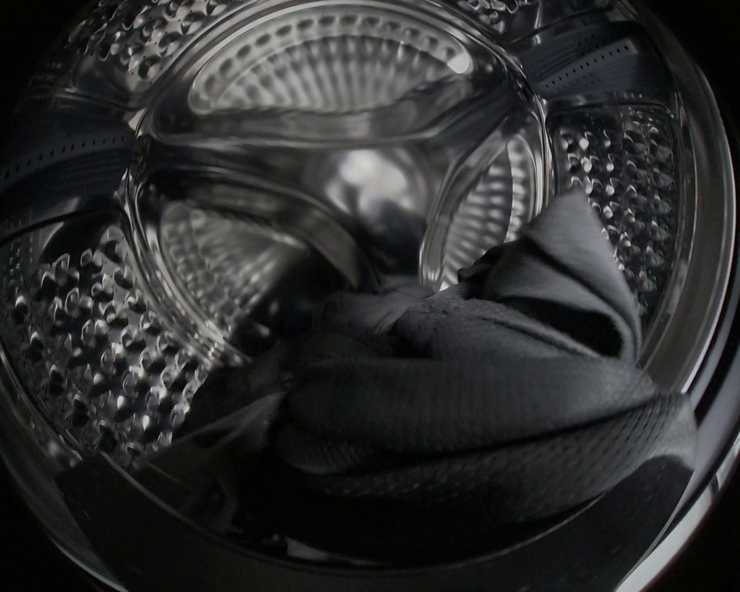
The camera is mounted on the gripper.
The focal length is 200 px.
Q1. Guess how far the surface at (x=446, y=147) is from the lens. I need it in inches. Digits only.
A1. 5.3

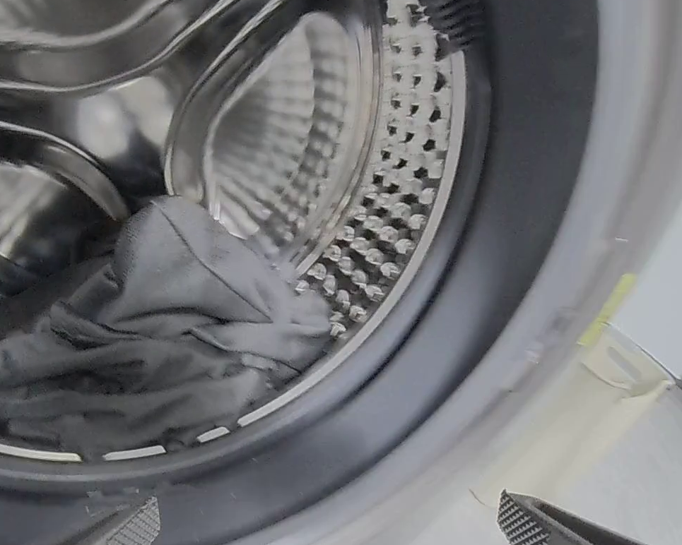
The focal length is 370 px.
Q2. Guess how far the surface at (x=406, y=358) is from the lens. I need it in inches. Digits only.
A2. 7.6

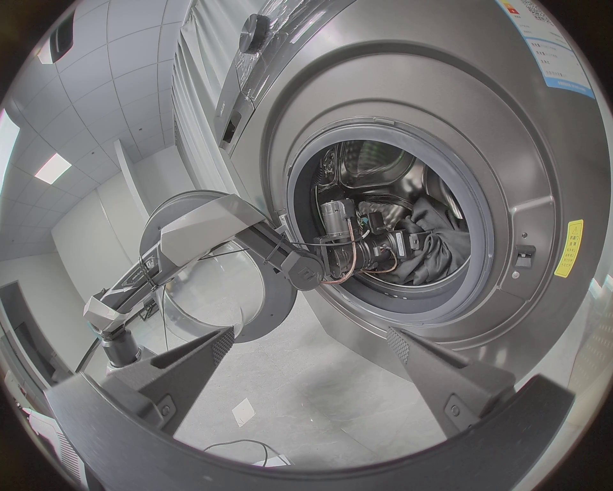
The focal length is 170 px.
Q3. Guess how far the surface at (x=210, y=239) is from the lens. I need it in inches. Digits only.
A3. 8.1

